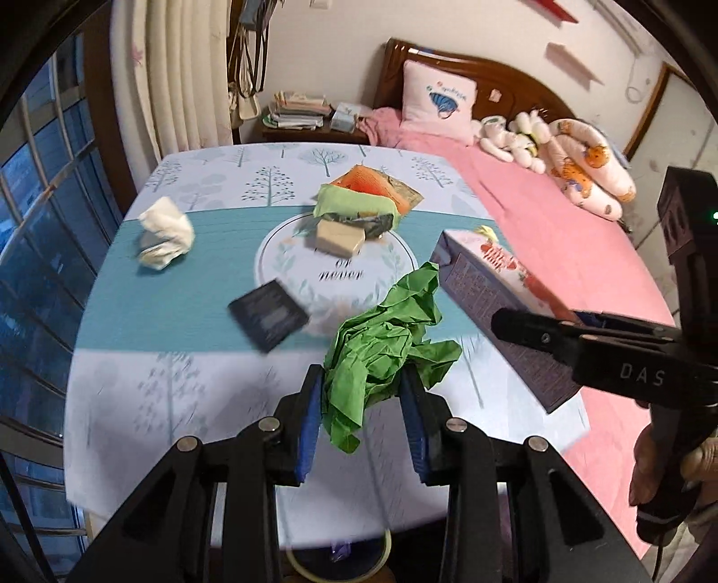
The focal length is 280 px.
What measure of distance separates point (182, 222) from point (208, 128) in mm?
603

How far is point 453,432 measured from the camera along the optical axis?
0.068 metres

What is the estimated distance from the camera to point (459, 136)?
1.029 m

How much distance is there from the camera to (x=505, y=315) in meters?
0.137

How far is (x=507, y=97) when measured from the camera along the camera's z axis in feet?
3.400

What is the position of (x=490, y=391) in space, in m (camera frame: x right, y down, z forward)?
(0.143, 0.097, 0.265)

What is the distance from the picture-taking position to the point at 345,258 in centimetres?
33.4

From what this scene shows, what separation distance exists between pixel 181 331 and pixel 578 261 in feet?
3.567

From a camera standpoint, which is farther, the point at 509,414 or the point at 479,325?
the point at 509,414

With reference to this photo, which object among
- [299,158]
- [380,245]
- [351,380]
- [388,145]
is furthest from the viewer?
[388,145]

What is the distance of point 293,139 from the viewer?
0.951 metres

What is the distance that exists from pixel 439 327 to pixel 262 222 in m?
0.263

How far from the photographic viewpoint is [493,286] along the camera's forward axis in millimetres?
148

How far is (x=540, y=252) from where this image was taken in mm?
688

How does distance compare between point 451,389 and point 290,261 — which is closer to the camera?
point 451,389

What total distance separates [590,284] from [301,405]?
0.999 metres

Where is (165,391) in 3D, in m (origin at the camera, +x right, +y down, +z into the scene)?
(-0.182, 0.085, 0.206)
